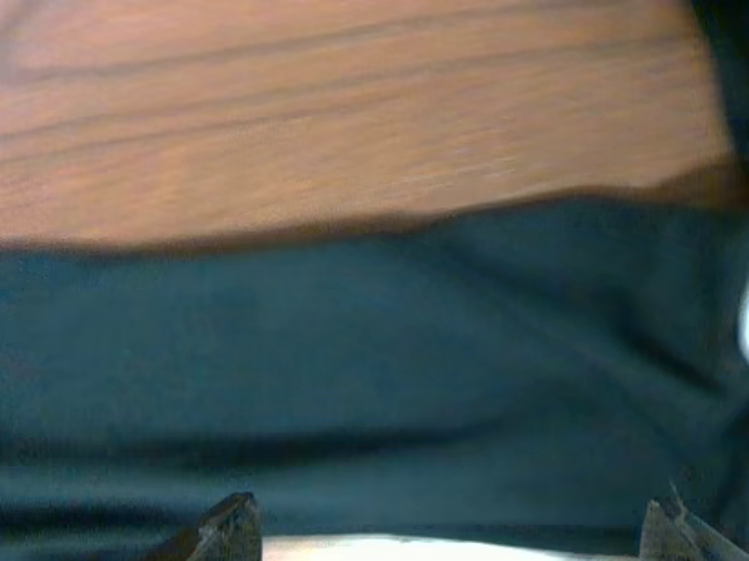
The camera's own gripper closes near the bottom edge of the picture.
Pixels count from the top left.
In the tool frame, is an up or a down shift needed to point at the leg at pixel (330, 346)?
down
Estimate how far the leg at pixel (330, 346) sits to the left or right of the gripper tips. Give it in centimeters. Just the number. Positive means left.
5.3
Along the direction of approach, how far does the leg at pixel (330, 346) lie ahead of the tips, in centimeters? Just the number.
15.6
